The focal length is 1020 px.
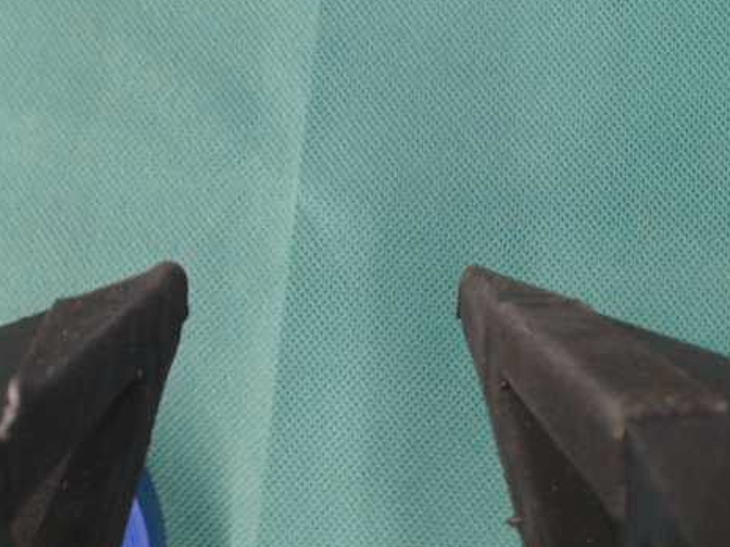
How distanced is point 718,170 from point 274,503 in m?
0.119

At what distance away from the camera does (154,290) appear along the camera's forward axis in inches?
5.40

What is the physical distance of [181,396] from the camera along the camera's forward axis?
21.7 centimetres

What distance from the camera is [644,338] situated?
0.378ft

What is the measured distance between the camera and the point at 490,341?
0.140 meters

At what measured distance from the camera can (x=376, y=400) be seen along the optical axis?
0.716ft

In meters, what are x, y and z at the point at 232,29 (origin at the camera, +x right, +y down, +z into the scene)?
(-0.029, -0.054, 0.223)

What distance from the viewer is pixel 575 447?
0.350 feet

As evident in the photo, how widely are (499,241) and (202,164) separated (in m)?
0.066

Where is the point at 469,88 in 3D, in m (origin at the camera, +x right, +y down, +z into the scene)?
(0.023, -0.040, 0.223)

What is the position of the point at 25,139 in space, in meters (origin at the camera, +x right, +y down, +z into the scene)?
(-0.074, -0.029, 0.221)

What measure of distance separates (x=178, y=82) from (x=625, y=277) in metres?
0.106

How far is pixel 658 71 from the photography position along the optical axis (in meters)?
0.224

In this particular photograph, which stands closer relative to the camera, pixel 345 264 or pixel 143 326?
pixel 143 326

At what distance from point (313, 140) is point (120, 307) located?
103 mm

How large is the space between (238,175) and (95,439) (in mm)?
102

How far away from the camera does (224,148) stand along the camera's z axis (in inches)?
8.71

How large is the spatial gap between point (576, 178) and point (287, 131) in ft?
0.209

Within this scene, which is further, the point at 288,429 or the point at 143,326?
the point at 288,429

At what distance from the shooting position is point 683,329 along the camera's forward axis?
0.723 ft
